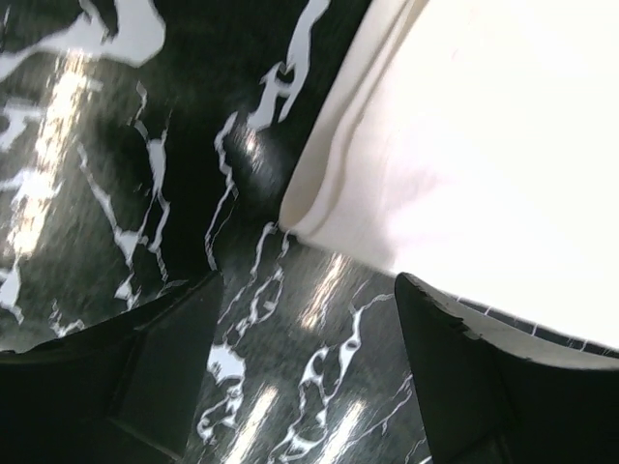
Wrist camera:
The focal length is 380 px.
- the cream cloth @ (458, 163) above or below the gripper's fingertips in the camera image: Above
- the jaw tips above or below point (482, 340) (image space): Above
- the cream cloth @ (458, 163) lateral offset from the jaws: Right: 6.6 centimeters
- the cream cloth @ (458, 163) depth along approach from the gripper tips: 4.8 centimeters
